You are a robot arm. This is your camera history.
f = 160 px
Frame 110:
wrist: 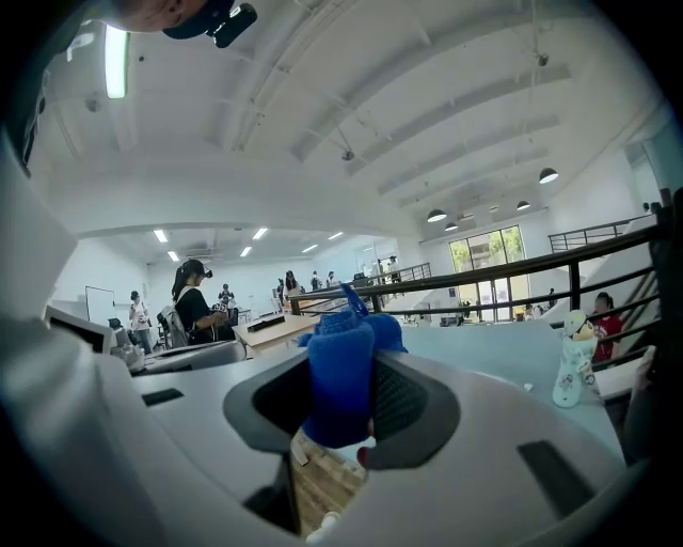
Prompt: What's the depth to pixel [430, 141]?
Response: 9.2 feet.

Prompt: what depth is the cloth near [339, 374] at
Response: 0.3 feet.

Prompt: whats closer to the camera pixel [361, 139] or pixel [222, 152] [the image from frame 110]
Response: Pixel [222, 152].

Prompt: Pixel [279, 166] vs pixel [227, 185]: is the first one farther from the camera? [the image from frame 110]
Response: Yes.

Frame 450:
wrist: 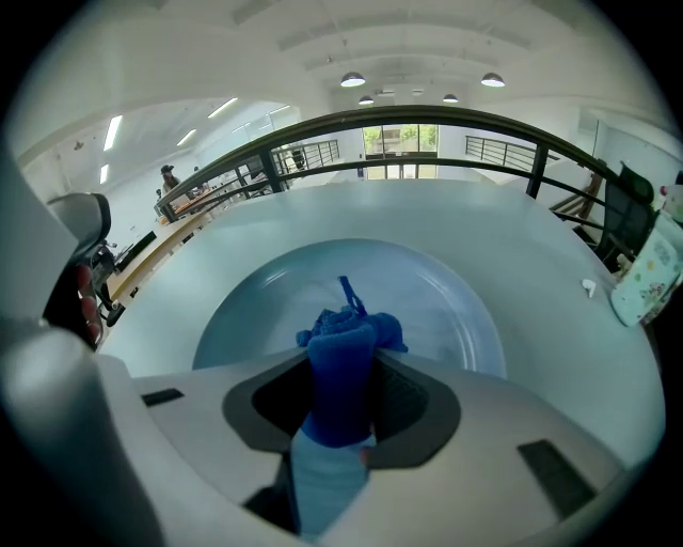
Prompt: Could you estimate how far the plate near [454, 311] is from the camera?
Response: 0.4 feet.

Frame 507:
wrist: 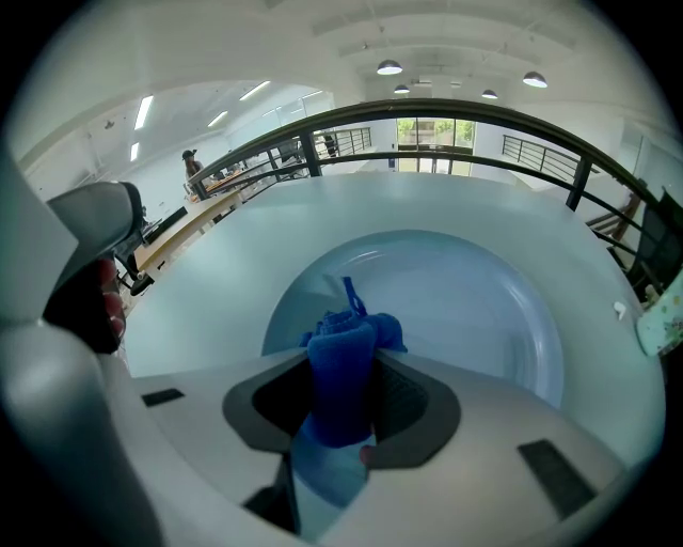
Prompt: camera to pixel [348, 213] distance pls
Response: 1.1 feet.

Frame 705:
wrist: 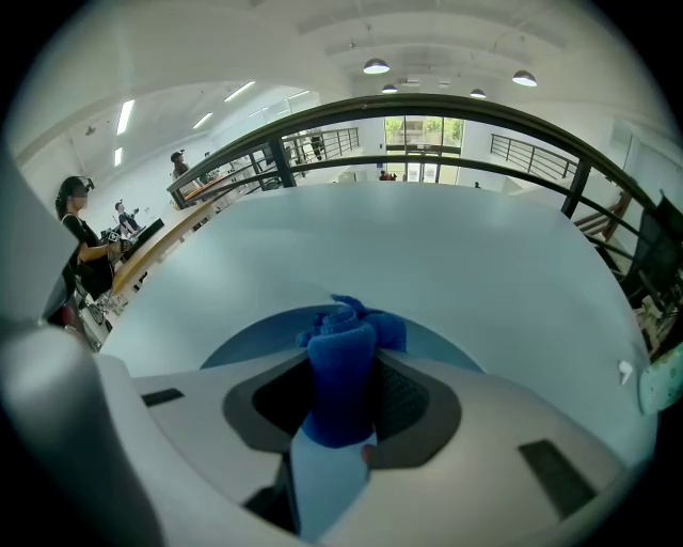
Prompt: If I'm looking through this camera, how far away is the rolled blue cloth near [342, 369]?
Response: 0.3 feet.

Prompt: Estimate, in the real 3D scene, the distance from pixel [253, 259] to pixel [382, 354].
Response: 0.8 feet.

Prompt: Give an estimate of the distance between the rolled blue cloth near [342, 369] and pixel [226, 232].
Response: 1.5 feet.

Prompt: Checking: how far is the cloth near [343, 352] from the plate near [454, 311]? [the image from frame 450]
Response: 0.4 feet.

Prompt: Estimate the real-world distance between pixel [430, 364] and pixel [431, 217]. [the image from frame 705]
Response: 0.9 feet.

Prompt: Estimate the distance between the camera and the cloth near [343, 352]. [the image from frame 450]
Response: 0.3 feet.

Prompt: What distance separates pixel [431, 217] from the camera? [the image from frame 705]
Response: 0.9 feet.

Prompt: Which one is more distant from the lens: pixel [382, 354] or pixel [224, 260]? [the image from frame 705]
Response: Pixel [224, 260].

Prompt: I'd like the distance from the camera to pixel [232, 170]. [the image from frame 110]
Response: 6.6 feet.

